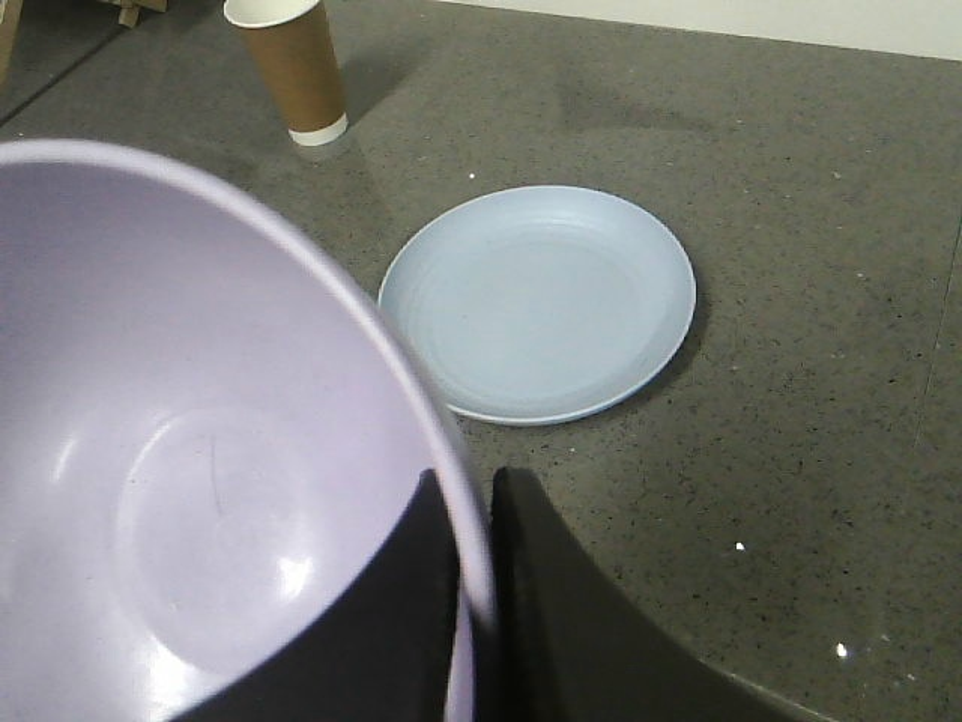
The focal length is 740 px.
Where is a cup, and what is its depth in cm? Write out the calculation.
Pixel: (286, 33)
Edges: (263, 79), (330, 43)
Size in the image = sqrt((330 - 263)**2 + (79 - 43)**2) = 76 px
True size ~ 6.7 cm
Depth = focal length * true size / size in the image = 740 * 6.7 / 76 = 65.2 cm
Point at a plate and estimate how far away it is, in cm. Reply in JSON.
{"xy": [543, 300], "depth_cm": 53.3}
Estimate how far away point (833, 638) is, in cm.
37.0
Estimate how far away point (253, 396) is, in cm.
15.4
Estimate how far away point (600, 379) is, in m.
0.480
